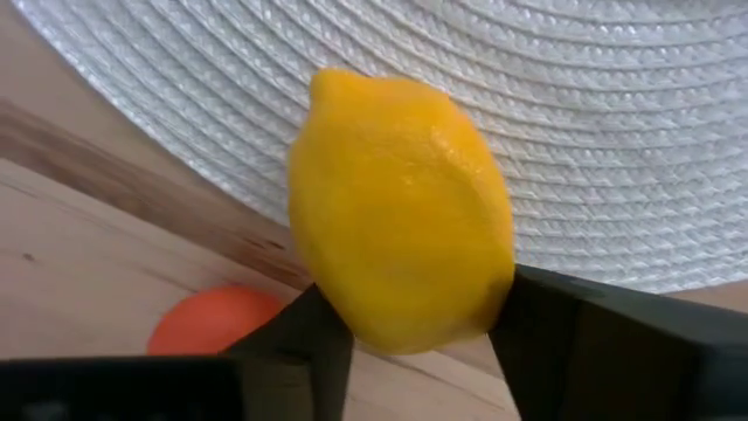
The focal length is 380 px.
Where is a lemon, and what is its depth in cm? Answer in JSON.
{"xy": [402, 211], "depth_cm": 7.7}
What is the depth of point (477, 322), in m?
0.09
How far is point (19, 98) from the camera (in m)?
0.11
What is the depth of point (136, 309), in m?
0.13
